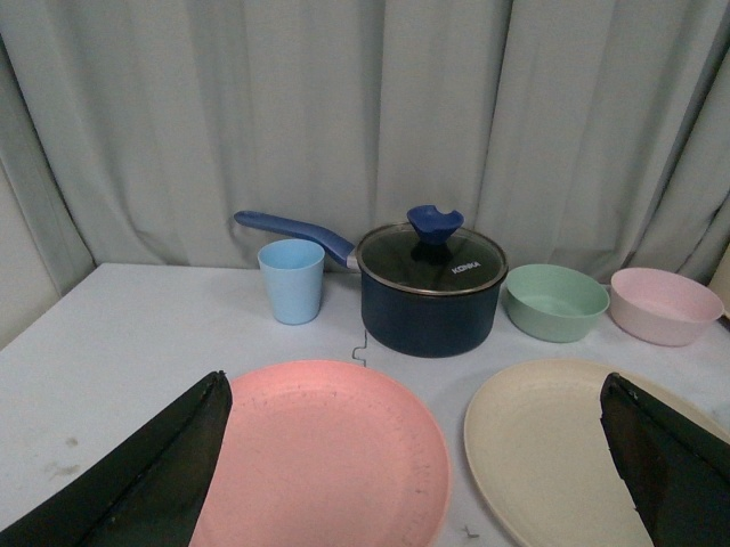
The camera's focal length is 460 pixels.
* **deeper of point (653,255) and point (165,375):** point (653,255)
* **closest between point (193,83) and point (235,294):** point (193,83)
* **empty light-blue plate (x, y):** empty light-blue plate not found
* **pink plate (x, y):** (325,457)
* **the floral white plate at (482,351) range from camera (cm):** no floral white plate in this image
